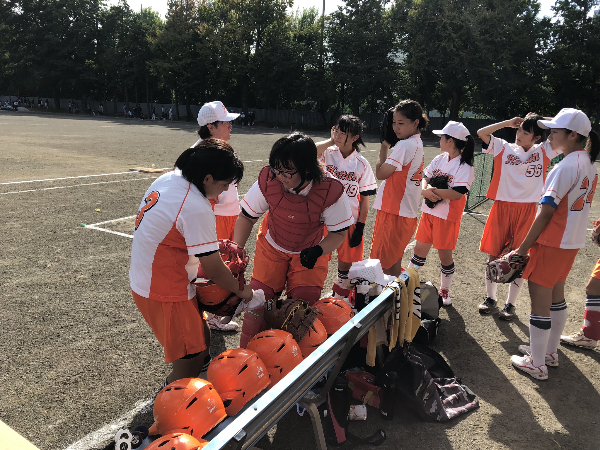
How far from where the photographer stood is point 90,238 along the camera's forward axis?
22.1 feet

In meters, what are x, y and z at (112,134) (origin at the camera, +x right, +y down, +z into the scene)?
(-11.37, -5.51, 25.00)

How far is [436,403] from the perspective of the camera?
3.07m

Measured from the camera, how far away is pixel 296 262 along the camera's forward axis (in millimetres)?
3211

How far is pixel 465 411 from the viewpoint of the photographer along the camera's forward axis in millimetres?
3170

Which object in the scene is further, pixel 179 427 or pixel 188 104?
pixel 188 104

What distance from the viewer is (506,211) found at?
484 centimetres

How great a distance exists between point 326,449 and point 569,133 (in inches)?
124

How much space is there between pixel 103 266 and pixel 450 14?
39.4 m

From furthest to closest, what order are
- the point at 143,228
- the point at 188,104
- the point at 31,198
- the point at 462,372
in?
the point at 188,104, the point at 31,198, the point at 462,372, the point at 143,228

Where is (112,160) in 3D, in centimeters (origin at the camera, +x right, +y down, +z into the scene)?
(-676, -231, 1479)

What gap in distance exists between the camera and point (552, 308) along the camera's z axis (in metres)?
3.80

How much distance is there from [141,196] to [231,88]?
4429cm

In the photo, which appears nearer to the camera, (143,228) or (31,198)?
(143,228)

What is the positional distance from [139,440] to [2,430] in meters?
0.64

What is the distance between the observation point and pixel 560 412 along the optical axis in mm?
3232

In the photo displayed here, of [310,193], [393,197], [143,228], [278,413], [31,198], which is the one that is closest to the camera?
[278,413]

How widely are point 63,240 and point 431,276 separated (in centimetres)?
573

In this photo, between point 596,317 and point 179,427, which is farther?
point 596,317

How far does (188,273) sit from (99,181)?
9.79 m

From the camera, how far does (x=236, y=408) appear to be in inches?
90.1

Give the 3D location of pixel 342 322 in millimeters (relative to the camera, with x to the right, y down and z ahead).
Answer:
(310, 723, 3033)

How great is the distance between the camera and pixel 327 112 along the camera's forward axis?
47.5 metres
